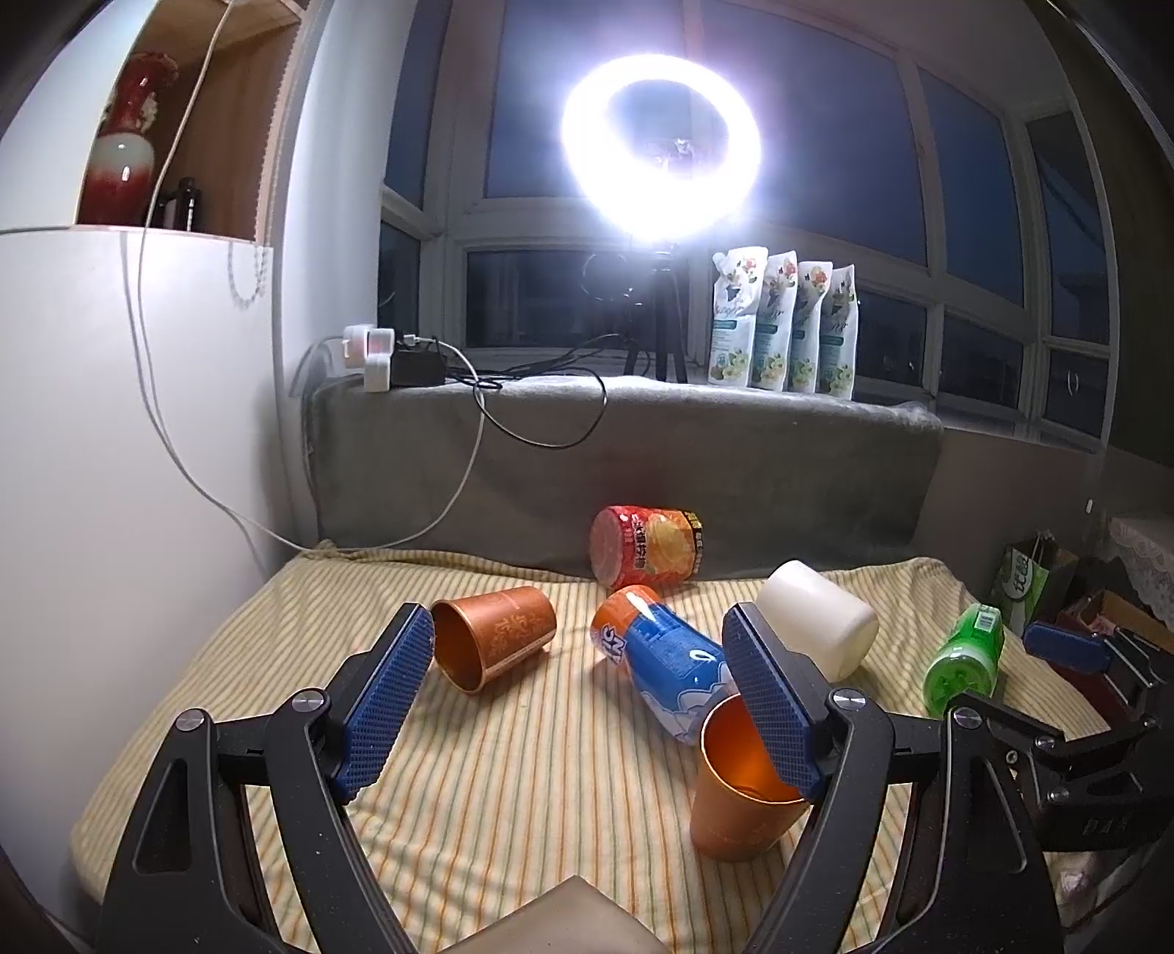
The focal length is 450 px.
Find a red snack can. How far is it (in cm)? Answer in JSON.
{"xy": [633, 544], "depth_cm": 42.1}
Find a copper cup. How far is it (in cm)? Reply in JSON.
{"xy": [486, 634], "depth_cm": 29.5}
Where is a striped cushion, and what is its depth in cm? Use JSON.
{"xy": [523, 787], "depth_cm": 23.0}
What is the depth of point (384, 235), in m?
0.840
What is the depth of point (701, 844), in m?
0.179
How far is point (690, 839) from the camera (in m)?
0.191
